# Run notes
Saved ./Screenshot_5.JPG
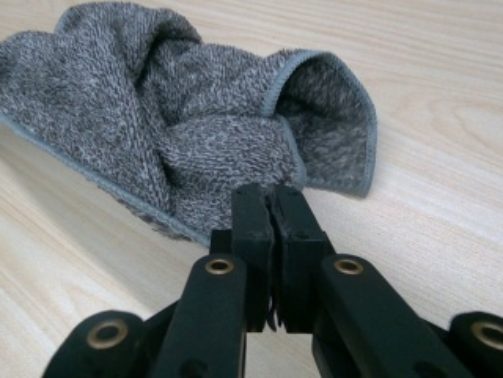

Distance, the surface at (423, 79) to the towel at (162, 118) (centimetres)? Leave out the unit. 15.9
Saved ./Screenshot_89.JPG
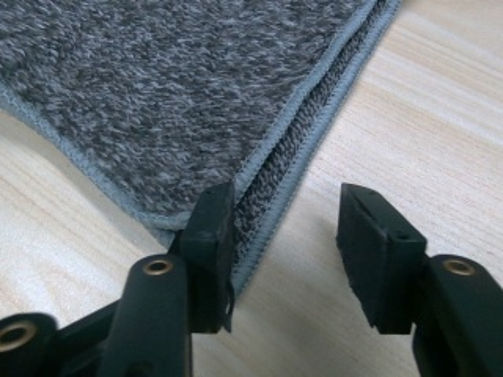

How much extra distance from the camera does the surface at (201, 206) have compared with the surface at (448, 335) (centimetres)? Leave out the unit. 2.7
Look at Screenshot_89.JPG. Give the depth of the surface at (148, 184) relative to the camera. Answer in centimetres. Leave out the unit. 10.0
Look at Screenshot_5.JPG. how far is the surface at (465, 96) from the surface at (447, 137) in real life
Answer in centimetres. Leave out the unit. 3.3
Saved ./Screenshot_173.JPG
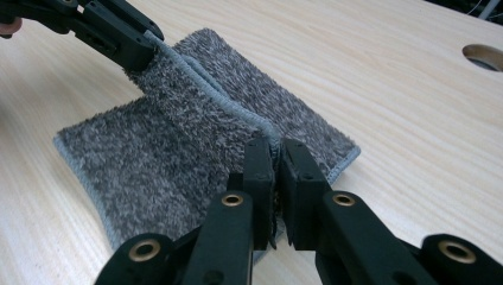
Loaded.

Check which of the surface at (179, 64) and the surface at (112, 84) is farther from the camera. surface at (112, 84)
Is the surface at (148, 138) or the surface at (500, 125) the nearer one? surface at (148, 138)
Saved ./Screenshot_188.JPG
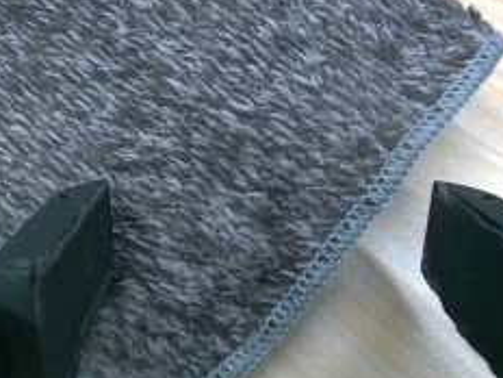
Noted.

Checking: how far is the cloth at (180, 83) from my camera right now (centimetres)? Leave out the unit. 10.8
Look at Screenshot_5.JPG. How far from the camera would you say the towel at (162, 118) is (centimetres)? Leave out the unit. 19.6
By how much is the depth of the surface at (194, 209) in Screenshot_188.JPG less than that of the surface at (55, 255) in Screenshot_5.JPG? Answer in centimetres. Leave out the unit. 8.5
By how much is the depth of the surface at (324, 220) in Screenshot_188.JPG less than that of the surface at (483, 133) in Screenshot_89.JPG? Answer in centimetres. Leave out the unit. 3.0
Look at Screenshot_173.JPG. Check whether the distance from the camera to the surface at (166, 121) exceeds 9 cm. Yes.
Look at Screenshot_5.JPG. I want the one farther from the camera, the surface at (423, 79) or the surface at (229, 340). surface at (423, 79)
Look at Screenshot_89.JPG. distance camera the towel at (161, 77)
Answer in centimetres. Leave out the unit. 12.5
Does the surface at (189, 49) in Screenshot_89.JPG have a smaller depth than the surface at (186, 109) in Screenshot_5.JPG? Yes.
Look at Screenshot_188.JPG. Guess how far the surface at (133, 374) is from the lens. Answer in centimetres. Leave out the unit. 8.1
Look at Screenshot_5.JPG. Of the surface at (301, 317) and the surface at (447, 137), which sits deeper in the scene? surface at (447, 137)
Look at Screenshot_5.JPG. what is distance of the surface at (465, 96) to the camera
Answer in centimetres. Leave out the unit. 20.2
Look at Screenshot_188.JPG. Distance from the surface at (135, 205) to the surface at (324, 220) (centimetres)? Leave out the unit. 3.9
